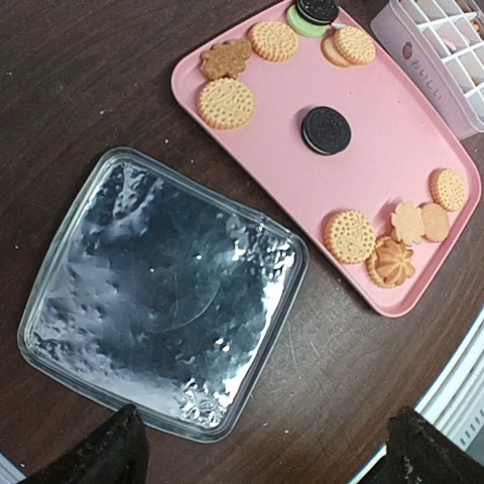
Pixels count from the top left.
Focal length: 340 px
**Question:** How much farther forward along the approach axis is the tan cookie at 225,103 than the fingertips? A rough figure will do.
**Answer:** 23 centimeters

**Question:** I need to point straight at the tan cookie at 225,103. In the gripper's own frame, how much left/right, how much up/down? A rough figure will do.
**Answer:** Left by 4 centimeters, up by 9 centimeters

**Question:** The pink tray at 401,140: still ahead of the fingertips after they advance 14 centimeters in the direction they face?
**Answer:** Yes

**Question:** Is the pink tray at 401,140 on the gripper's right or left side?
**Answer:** Right

